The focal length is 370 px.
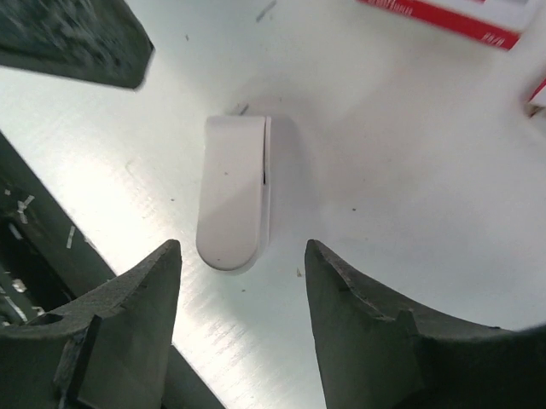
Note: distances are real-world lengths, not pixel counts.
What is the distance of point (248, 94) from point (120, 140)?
65mm

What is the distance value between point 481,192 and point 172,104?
0.477ft

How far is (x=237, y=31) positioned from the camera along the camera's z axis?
0.168m

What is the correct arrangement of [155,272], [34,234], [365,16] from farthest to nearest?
[34,234] → [365,16] → [155,272]

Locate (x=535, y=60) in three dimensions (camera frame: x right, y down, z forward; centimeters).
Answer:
(11.3, -6.2, 16.6)

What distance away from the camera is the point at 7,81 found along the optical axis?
171mm

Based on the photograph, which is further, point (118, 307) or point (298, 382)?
point (298, 382)

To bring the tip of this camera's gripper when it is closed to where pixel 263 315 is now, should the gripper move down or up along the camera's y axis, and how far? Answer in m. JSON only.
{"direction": "down", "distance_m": 0.035}

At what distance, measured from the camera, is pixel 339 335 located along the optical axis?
96 mm

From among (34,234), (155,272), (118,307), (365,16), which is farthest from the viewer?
(34,234)

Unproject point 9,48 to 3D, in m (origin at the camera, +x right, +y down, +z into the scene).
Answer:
(-0.051, -0.030, 0.067)

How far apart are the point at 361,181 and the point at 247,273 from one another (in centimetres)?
6.7

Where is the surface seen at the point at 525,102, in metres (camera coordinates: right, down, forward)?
(0.109, -0.044, 0.167)

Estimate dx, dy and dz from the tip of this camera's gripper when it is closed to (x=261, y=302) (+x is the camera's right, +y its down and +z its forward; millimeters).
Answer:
(7, 29, 23)

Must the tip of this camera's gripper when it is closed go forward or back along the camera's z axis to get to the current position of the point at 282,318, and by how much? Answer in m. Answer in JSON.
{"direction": "forward", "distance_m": 0.023}

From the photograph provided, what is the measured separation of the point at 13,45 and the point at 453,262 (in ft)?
0.575

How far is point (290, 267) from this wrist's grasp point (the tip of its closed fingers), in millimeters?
32

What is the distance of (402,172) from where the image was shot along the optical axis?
0.553 feet

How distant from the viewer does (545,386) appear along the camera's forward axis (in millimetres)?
37

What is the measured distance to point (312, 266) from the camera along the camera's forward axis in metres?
0.132

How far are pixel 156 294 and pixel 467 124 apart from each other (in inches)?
5.84

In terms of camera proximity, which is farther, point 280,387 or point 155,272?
point 280,387

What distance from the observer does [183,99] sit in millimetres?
170

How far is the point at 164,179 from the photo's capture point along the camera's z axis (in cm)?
17.1

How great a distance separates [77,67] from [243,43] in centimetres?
10.8

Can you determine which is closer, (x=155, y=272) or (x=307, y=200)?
(x=155, y=272)

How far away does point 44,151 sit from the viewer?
6.76 inches
